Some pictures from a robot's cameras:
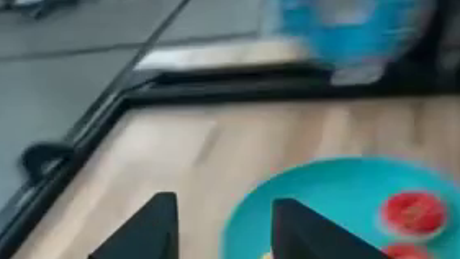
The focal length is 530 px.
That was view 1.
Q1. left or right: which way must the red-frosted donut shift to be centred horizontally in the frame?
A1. left

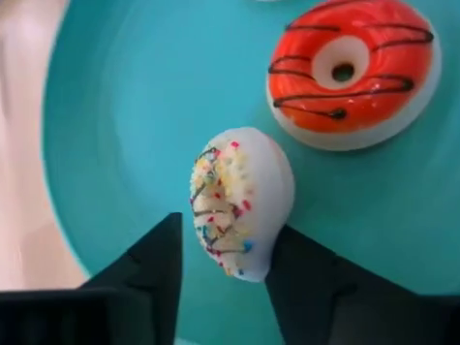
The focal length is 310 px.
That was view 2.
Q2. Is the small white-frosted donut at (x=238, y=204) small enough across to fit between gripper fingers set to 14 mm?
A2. no

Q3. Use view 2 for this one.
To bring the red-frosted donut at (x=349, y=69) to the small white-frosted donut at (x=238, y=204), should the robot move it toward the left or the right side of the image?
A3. left

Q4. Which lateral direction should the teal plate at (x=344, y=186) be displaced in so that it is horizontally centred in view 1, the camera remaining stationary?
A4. left

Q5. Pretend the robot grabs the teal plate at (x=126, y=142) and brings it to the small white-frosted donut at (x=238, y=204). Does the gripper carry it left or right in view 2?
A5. right

